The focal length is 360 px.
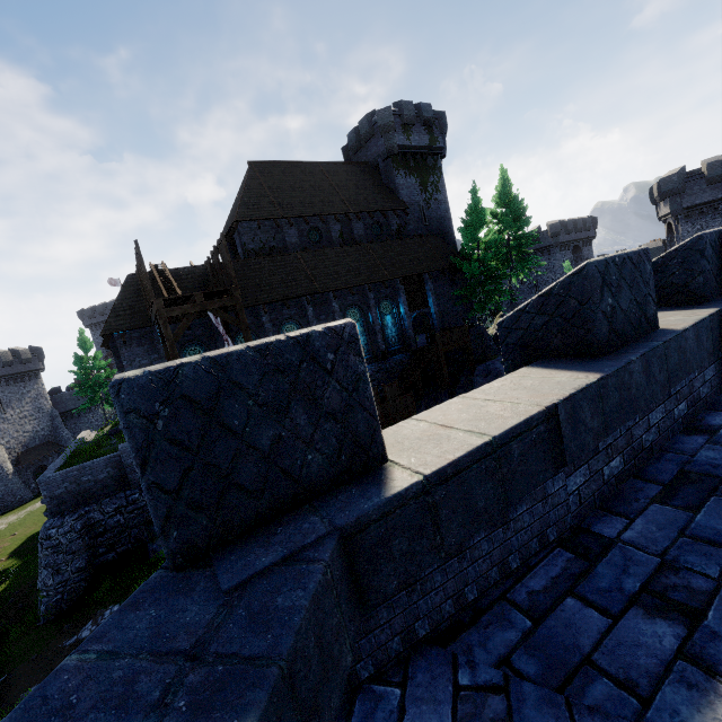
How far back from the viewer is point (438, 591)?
229cm

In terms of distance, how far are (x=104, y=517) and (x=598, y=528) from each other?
21.3 m

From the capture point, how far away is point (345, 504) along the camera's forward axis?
2.00 meters

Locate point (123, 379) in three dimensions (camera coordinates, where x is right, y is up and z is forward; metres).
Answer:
(-1.10, -0.09, 1.67)

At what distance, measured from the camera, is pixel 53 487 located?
55.9 feet

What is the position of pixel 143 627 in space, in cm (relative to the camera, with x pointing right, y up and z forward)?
(-88, -108, 146)

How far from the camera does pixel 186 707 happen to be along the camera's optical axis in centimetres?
109

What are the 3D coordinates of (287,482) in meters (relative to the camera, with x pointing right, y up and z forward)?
(-0.42, -0.69, 2.05)

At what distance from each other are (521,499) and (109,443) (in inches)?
1004

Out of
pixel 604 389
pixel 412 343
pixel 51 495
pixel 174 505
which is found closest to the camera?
pixel 174 505

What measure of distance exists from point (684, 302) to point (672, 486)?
364cm

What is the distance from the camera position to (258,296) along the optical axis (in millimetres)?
22641

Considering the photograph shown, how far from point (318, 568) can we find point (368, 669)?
103 centimetres

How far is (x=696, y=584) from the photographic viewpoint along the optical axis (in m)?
2.20

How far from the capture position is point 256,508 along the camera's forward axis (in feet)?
6.45

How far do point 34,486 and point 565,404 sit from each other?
191 feet

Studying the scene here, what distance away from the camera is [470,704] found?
1.85 metres

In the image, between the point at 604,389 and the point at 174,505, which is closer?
the point at 174,505

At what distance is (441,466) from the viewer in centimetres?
219

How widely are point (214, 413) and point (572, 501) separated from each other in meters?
2.77

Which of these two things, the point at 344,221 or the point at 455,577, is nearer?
the point at 455,577

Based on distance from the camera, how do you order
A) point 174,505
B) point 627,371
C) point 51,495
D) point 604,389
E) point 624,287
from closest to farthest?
point 174,505, point 604,389, point 627,371, point 624,287, point 51,495

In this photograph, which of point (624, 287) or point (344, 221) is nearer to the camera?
point (624, 287)
